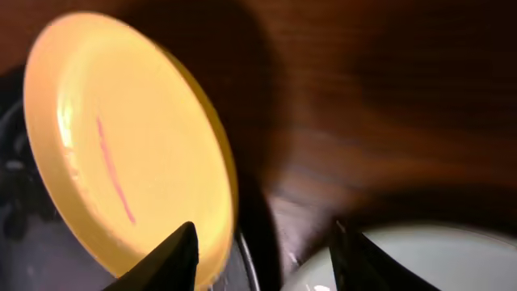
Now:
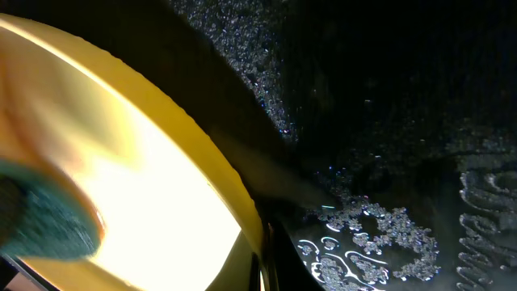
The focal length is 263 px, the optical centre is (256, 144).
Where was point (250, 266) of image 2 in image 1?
on the gripper
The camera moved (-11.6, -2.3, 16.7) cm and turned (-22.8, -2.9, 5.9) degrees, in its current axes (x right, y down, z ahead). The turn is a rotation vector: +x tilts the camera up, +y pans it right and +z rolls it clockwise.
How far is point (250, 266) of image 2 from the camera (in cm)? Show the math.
Match in image 1: it moves with the camera, so can't triangulate
Depth by eye ≈ 6.7 cm
